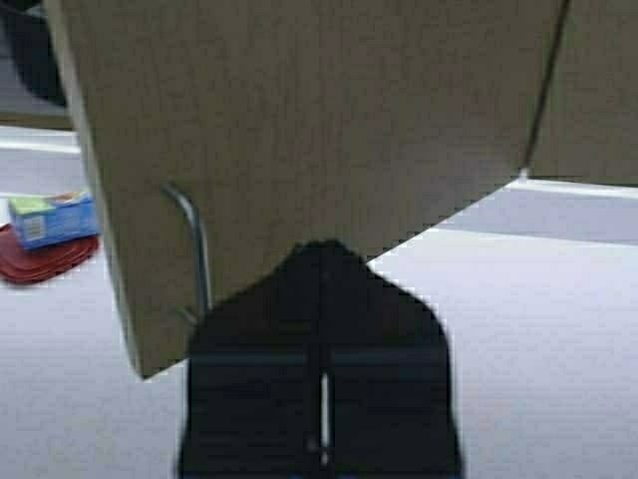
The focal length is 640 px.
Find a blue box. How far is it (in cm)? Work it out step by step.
Position in the image: (43, 220)
Edge pixels: (49, 196), (58, 241)
Size in the image = sqrt((58 - 49)^2 + (241 - 196)^2) = 46 px
Actual size: about 6.6 cm
Depth = focal length * actual size / size in the image = 640 * 6.6 / 46 = 91.8 cm
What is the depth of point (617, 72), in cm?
53.4
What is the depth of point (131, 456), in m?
0.698
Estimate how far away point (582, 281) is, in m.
0.976
